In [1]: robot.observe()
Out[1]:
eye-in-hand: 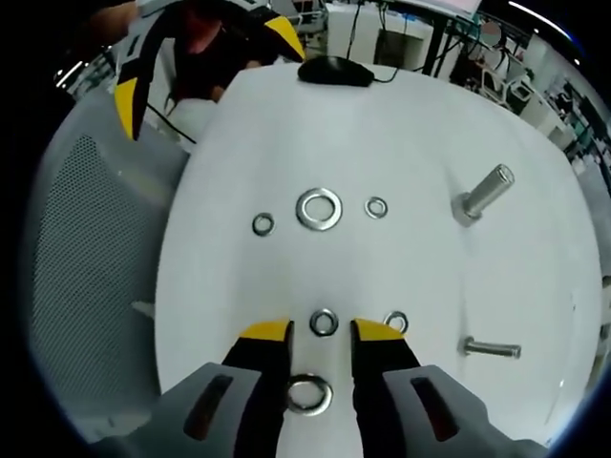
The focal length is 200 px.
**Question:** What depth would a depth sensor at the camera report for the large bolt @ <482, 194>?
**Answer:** Around 116 mm.

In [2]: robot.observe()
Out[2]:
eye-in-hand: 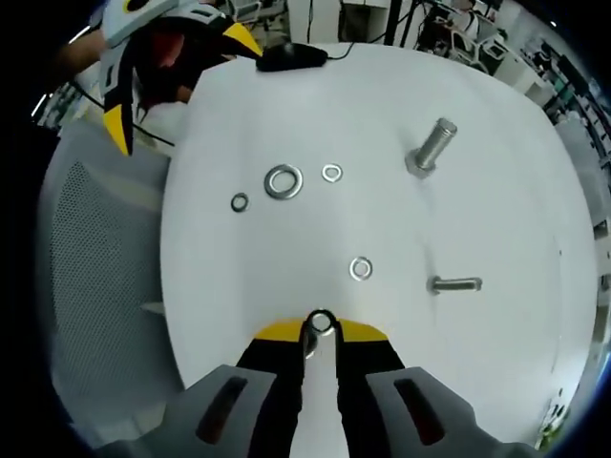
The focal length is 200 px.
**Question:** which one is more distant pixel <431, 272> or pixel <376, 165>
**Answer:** pixel <376, 165>

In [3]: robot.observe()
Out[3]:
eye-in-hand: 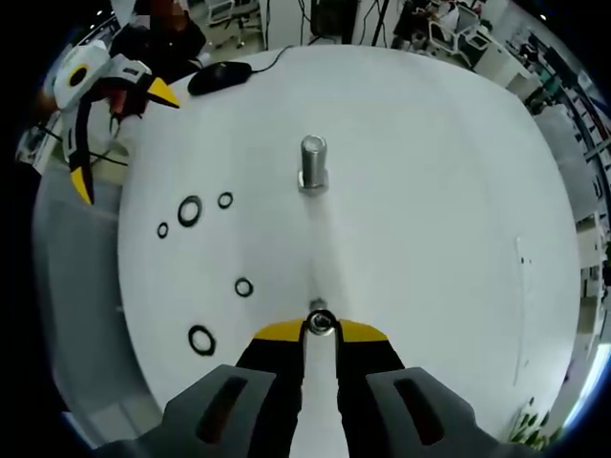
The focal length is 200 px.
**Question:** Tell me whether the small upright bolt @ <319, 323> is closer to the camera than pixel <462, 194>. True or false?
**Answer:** true

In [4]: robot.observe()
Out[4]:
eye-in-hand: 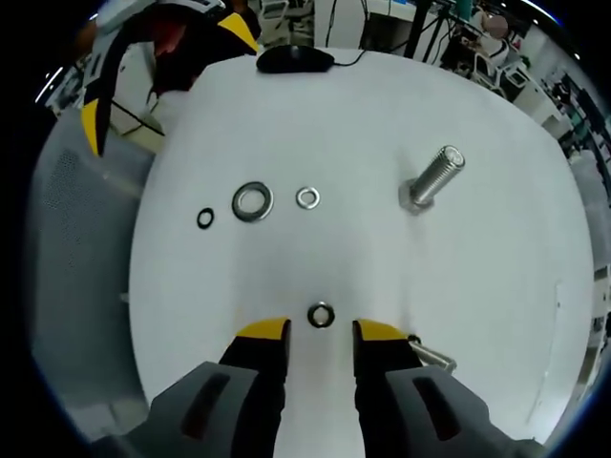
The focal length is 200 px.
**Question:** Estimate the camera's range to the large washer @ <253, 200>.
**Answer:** Estimated at 160 mm.

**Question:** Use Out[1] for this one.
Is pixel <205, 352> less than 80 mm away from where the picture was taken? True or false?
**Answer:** false

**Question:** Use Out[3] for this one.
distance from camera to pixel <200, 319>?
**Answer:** Its depth is about 171 mm.

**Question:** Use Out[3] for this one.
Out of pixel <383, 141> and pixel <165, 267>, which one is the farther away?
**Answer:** Farther: pixel <383, 141>

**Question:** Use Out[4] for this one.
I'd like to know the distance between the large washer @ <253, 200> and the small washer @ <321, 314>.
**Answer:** ~104 mm

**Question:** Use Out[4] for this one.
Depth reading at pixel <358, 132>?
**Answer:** Looks like 181 mm.

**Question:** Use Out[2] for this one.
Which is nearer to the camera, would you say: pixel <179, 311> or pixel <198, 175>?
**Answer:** The closer one is pixel <179, 311>.

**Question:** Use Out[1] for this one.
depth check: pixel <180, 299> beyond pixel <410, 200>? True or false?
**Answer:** false

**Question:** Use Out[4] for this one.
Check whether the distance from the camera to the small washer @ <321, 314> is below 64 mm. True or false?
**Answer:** false

